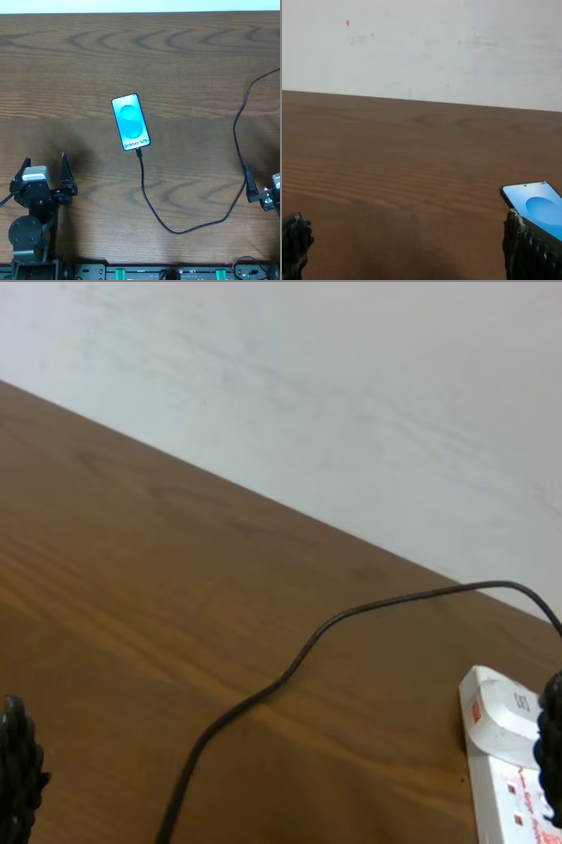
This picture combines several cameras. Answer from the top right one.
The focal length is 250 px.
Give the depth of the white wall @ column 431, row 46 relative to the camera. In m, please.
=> Depth: 0.552 m.
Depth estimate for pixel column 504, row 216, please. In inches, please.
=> The depth is 12.5 in.
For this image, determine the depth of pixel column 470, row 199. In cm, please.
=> Roughly 34.0 cm.
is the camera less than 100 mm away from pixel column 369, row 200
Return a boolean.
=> False
